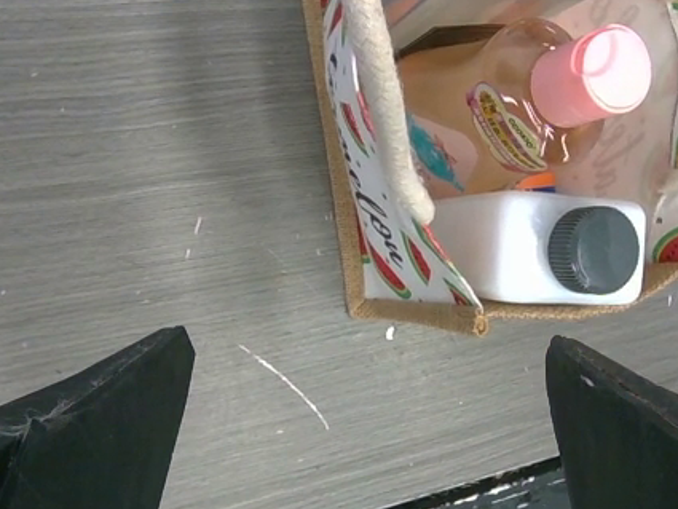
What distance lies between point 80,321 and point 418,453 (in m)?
0.227

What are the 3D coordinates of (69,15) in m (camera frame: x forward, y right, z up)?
(0.349, -0.145, 0.129)

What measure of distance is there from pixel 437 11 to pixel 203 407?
0.253m

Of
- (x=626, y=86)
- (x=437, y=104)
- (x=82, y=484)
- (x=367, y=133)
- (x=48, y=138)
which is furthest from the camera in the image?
(x=48, y=138)

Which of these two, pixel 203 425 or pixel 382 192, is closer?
pixel 382 192

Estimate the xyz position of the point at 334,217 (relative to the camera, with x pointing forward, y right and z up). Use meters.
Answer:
(0.394, -0.003, 0.023)

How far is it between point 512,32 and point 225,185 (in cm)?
19.2

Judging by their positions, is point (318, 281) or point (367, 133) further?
point (318, 281)

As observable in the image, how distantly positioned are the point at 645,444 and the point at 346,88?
0.196 meters

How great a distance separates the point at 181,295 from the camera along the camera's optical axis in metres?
0.368

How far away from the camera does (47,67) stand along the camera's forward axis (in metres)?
0.346

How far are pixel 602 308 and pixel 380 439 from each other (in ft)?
0.631

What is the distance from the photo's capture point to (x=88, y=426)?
9.8 centimetres

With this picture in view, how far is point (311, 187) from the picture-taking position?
38.9 cm

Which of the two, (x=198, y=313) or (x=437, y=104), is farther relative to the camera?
(x=198, y=313)

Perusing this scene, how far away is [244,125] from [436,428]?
0.232m

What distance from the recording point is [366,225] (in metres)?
0.323

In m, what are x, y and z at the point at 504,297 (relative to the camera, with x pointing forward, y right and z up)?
(0.248, 0.067, -0.017)

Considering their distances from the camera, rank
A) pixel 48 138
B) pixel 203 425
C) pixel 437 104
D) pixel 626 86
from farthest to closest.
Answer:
pixel 203 425
pixel 48 138
pixel 437 104
pixel 626 86

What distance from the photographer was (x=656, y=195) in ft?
1.042

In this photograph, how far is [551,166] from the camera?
0.818 ft

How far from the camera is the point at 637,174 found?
337 millimetres

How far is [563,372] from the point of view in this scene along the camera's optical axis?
5.20 inches
